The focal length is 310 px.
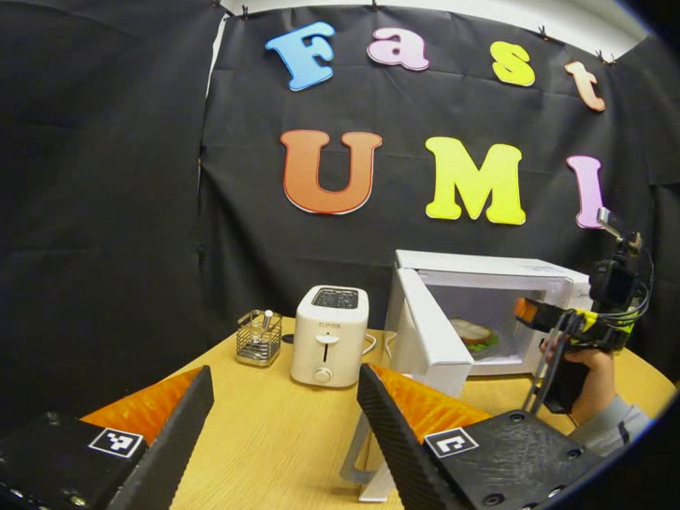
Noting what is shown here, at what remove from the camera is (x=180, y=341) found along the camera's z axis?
84.4 cm

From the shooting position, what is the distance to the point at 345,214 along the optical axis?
898 millimetres

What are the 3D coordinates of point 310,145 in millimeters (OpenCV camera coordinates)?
(-86, -391, 882)

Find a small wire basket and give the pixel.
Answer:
(259,339)

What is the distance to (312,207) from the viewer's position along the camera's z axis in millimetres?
900

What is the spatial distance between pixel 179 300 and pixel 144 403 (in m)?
0.867

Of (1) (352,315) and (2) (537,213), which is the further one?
(2) (537,213)

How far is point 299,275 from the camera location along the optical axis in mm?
926

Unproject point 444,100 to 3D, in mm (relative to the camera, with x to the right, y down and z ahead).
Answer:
(372, -570, 834)

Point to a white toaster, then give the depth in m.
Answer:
[330,335], 0.473 m

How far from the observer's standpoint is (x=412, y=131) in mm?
859

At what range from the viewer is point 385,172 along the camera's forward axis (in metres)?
0.879

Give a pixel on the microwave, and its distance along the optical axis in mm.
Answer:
(494, 271), 485 mm

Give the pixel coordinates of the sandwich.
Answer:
(474, 334)

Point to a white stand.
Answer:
(364, 462)

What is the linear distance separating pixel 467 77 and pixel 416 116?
0.948ft

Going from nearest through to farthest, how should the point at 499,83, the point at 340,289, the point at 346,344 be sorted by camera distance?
the point at 346,344
the point at 340,289
the point at 499,83

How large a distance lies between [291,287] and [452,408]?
86.7 cm

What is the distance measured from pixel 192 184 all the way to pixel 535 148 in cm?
116.0

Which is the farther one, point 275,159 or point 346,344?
point 275,159

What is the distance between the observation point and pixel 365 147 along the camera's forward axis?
875mm

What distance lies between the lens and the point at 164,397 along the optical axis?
92 mm
